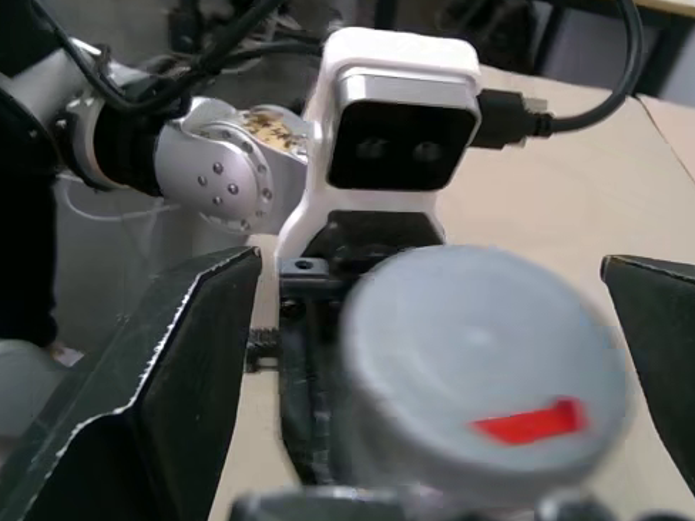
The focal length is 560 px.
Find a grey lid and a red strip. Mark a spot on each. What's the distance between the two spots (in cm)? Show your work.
Grey lid: at (464, 336), depth ≈ 9.0 cm
Red strip: at (560, 419), depth ≈ 8.4 cm
Offset in the image plane ≈ 1.8 cm
Depth offset = 9.0 - 8.4 = 0.6 cm
Total distance = √(offset in the image plane² + depth offset²) = √(1.8² + 0.6²) = 1.9 cm
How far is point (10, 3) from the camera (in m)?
0.260
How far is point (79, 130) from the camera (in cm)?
28.4
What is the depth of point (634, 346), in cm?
8.8
